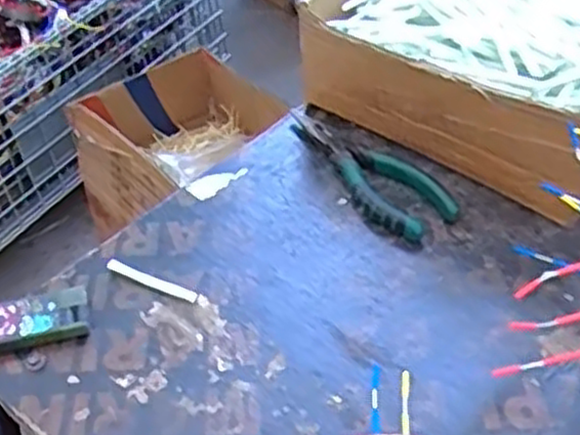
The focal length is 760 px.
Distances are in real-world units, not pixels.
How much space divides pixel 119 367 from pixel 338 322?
135 mm

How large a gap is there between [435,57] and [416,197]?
9.8cm

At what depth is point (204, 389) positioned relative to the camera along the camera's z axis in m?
0.439

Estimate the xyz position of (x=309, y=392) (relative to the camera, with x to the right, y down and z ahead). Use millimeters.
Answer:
(11, 99, 436)

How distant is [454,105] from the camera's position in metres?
0.521

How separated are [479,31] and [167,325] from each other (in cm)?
29.0

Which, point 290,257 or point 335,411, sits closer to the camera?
point 335,411

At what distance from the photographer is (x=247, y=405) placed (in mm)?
431

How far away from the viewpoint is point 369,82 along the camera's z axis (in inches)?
22.08

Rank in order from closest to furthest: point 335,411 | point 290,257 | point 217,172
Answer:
point 335,411, point 290,257, point 217,172

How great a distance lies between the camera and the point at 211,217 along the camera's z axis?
539 mm

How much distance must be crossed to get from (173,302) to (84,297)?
57mm

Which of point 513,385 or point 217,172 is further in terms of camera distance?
point 217,172

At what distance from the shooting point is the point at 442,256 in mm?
508

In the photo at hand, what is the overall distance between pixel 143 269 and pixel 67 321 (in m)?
0.063

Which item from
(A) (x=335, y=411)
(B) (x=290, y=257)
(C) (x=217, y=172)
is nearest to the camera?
(A) (x=335, y=411)

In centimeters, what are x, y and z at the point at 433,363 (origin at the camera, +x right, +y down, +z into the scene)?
(8.2, 8.4, 44.8)

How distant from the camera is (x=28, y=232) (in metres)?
1.218

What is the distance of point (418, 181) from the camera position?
54.7 centimetres

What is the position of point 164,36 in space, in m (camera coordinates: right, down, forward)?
(-0.227, -0.327, 1.356)

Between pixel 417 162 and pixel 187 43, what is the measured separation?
91.5 cm

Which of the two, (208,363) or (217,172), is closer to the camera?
(208,363)

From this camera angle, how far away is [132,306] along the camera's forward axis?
483mm
